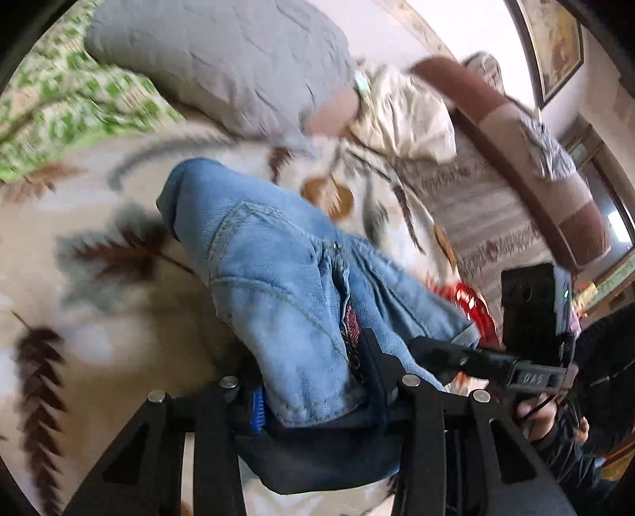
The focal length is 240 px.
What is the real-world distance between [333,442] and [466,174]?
2.512 feet

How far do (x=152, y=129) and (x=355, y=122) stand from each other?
1.710 feet

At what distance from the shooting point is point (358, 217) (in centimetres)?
43.1

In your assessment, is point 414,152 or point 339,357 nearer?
point 339,357

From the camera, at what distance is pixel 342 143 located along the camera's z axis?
59.1cm

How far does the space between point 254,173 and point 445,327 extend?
1.042 feet

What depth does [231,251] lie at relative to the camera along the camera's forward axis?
104 mm

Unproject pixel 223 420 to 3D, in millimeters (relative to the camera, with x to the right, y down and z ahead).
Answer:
(-30, 48, 64)

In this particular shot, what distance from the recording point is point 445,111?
56.1 cm

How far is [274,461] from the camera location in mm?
80

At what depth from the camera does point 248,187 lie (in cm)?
13.1

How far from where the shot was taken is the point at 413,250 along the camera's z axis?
481 millimetres

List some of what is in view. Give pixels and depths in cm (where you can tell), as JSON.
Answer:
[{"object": "cream pillow", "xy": [409, 115], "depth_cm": 58.5}, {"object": "leaf-print blanket", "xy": [79, 222]}, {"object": "grey quilted pillow", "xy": [222, 60]}, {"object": "folded blue jeans", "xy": [278, 278], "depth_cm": 10.2}, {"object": "green patterned cloth", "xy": [60, 99]}, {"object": "brown sofa", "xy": [532, 166]}]

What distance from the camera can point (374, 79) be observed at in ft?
1.820

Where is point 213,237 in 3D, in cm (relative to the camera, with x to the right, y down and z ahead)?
(-4.9, -1.7, 10.8)

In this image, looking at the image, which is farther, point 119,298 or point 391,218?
point 391,218

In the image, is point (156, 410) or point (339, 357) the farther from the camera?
point (339, 357)

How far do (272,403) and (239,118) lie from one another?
1.318 feet
